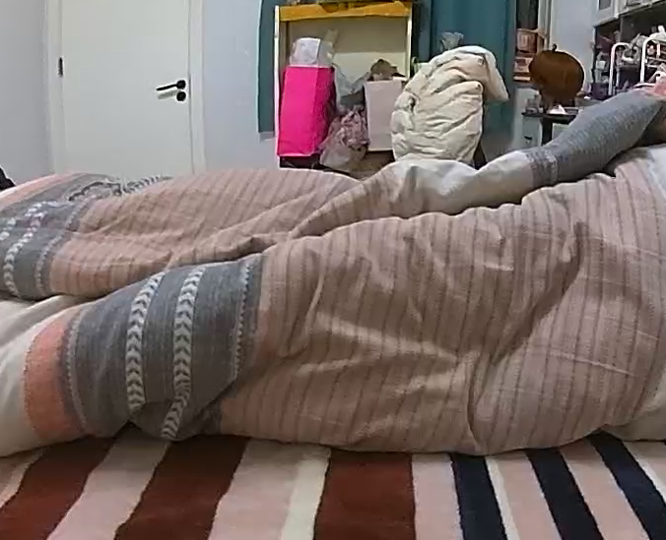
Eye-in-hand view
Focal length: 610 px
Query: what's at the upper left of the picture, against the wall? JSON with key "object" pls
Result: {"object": "white door with a black handle"}
Query: What's the distance to the surface at column 339, row 64 from the camera position?
Result: 2.84 m
Query: In this photo, does the surface at column 379, row 145 lie less than 2 m from the point the shot was taken from? True or false?
Result: false
Query: Are the camera and the bunched striped duvet at column 377, row 320 more than 0.23 m apart? True or false?
Result: true
Query: Give the 3D distance separating the surface at column 460, row 28 and the bunched striped duvet at column 377, row 320.
Result: 2.61 m
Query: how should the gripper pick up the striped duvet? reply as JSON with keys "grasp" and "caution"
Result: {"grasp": "pinch a raised fold or a loose edge of the fabric, then lift slowly", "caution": "it's soft and bulky, so it will sag and drag, and avoid catching the bedding underneath"}
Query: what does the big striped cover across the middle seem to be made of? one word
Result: Fabric
